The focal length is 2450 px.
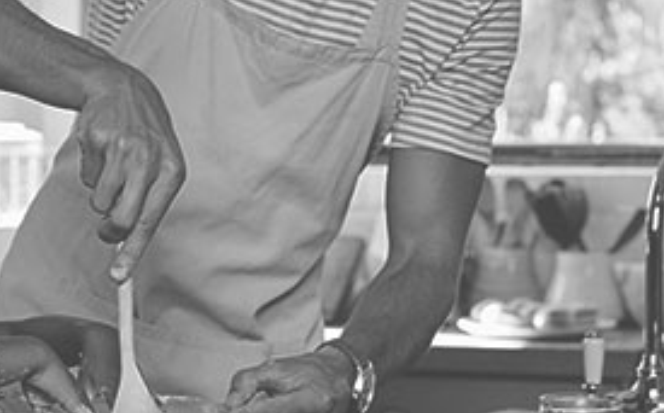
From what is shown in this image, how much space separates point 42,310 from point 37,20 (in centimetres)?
61

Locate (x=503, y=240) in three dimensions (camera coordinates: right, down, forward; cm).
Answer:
(41, 8, 582)

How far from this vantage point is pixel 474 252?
5776 millimetres

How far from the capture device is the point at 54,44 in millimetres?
2385

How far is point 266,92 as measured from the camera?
118 inches

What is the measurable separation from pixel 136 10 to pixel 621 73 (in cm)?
318

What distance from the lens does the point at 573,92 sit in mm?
6081

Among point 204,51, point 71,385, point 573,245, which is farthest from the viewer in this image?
point 573,245

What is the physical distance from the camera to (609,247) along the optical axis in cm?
586

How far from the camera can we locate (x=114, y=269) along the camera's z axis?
2.27 meters

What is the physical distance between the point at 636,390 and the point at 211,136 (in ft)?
1.98

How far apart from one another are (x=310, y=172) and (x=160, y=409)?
0.75m

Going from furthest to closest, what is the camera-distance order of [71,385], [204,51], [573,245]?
[573,245] → [204,51] → [71,385]

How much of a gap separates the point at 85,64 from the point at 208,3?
0.62 m

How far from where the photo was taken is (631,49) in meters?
6.05

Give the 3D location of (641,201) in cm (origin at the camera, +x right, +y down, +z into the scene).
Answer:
(74, -1, 588)

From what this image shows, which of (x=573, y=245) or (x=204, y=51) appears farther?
(x=573, y=245)

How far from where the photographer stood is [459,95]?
10.1 feet

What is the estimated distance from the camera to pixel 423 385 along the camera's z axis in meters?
5.23

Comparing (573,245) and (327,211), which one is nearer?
(327,211)

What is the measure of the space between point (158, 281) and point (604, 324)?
268cm

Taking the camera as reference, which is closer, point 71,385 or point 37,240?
point 71,385

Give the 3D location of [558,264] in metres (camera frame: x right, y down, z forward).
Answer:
(0.52, 0.13, 5.59)
